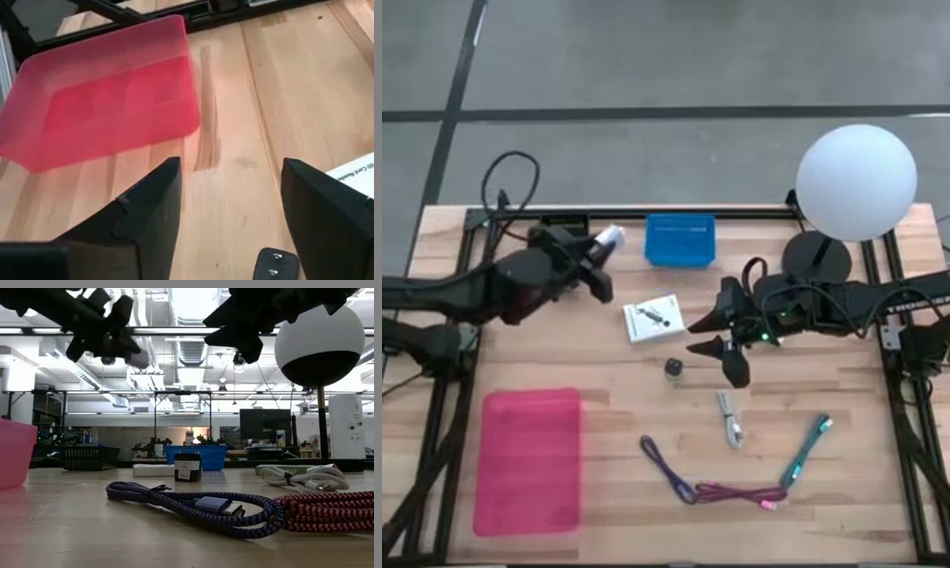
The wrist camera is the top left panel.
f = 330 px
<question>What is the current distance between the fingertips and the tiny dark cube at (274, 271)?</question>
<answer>About 6.6 inches straight-line.</answer>
